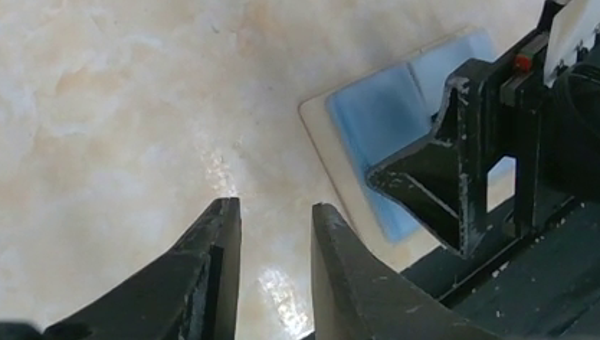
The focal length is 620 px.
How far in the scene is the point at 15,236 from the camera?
0.950 ft

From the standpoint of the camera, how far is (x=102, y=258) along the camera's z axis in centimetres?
30.7

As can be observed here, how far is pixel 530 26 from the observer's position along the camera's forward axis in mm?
470

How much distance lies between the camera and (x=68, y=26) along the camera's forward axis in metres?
0.31

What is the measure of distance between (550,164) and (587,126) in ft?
0.08

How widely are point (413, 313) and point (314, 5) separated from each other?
0.33 m

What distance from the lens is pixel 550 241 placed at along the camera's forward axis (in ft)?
1.47

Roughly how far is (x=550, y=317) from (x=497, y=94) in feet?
0.74

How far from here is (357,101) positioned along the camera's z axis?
0.38 metres

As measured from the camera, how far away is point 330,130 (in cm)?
37.7

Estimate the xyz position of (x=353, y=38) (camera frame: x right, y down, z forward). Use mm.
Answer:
(33, -84, 394)

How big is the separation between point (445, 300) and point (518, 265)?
0.07 m

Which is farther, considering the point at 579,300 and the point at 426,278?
the point at 579,300

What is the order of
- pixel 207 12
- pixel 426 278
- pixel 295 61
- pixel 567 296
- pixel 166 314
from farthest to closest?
pixel 567 296 > pixel 426 278 > pixel 295 61 > pixel 207 12 > pixel 166 314

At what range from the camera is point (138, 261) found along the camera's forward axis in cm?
31.5

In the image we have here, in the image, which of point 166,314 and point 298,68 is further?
point 298,68

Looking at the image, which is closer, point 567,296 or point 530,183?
point 530,183

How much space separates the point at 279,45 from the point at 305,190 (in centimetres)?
8.8

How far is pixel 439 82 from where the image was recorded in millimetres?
414

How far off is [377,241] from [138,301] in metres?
0.30

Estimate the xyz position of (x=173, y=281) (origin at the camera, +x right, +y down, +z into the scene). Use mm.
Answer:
(-19, 17, 94)

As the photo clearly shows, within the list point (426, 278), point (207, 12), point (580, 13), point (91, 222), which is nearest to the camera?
point (580, 13)

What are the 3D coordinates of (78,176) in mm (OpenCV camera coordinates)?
(-111, 3, 307)
